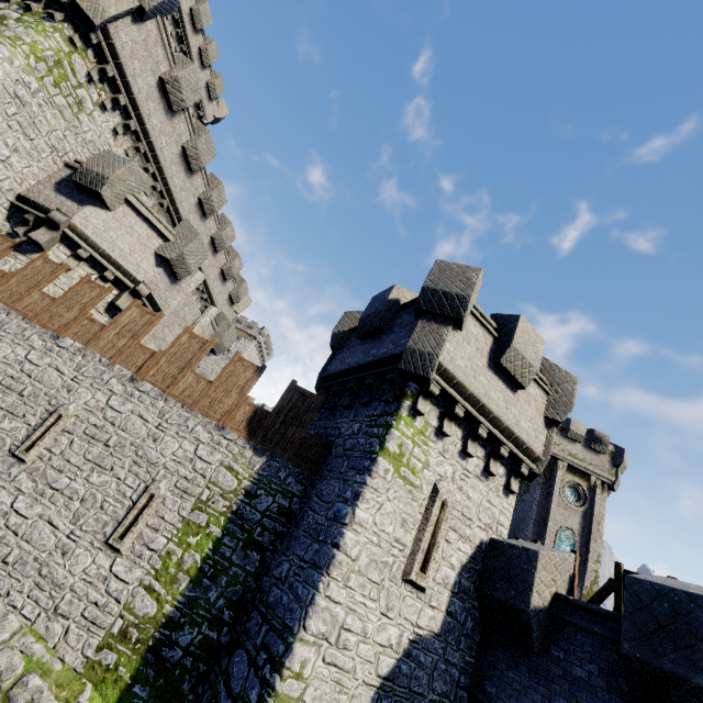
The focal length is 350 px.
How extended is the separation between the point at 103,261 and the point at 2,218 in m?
3.54

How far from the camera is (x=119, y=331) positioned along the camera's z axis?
1108 centimetres

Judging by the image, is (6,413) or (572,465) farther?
(572,465)

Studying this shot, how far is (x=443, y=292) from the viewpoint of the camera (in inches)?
375

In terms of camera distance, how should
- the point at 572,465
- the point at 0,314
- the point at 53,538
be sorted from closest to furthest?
the point at 53,538 → the point at 0,314 → the point at 572,465

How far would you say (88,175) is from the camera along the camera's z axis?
12.9 metres

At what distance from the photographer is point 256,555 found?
28.1 feet

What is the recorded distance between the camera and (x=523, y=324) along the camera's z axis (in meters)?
10.4

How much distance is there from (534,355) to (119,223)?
51.2 ft

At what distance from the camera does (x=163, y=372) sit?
1056 cm

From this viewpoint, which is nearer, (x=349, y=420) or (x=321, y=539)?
(x=321, y=539)

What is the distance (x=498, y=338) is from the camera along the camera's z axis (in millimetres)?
10320

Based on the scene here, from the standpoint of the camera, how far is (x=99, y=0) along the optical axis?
12.2m

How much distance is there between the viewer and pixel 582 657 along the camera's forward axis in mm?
6883

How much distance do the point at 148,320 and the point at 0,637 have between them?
8.08 m

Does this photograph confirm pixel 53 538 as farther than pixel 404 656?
Yes

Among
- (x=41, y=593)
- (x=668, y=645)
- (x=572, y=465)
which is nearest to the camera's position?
(x=668, y=645)

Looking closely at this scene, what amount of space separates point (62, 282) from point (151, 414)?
7016mm

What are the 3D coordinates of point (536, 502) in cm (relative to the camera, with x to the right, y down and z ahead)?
(1534, 1251, 2912)

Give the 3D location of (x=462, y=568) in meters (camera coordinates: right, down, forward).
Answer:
(2.73, 5.31, 8.60)

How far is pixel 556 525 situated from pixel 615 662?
26.0 m

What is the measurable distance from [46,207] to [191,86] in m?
8.75

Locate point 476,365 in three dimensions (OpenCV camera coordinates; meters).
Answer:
(3.42, 0.38, 9.66)
